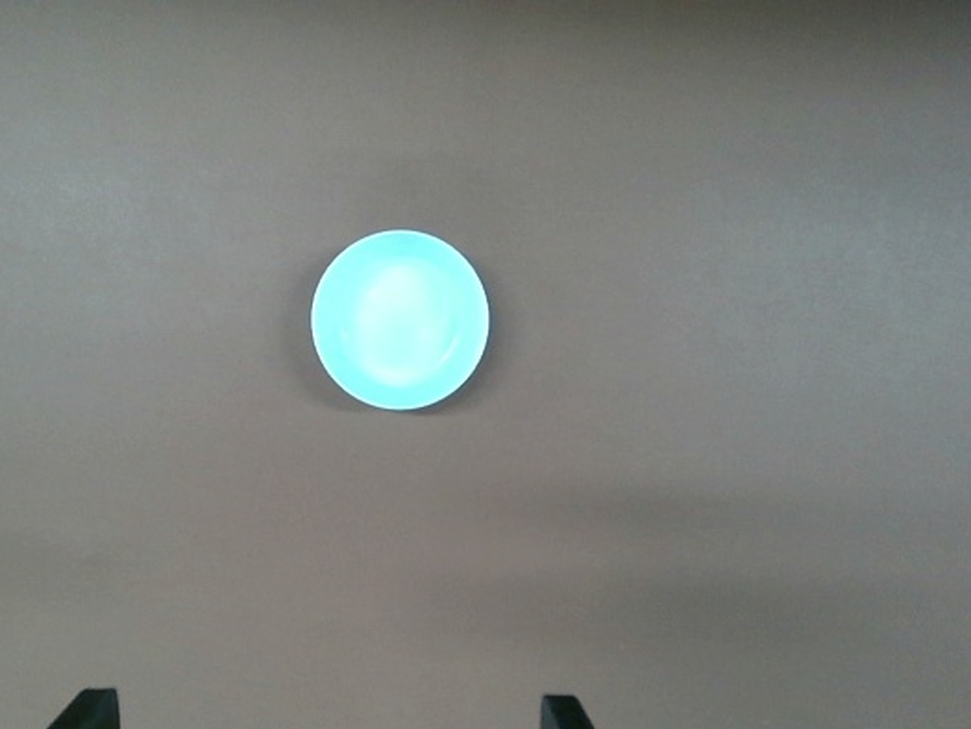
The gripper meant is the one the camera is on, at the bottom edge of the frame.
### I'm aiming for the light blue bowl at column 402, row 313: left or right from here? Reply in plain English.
With respect to the fingers, the light blue bowl at column 402, row 313 is located on the right.

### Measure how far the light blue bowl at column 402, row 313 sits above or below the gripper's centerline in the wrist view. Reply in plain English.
Aligning the fingers with the light blue bowl at column 402, row 313, as seen in the wrist camera, takes a vertical move of 0.114 meters up.

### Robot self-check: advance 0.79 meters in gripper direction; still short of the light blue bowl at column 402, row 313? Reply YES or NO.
NO

